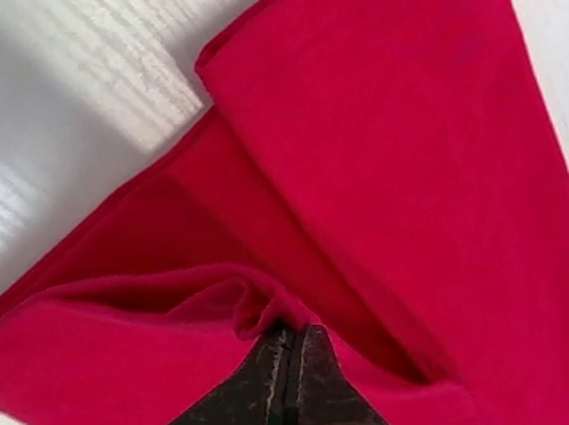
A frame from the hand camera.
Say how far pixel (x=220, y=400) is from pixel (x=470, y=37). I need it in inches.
6.4 inches.
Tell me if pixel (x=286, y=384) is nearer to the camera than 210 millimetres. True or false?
True.
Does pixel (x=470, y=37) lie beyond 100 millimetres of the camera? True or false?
True.
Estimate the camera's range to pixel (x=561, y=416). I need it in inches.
14.2 inches.
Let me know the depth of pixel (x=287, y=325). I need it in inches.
5.7 inches.
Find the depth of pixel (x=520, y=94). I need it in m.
0.235 metres.
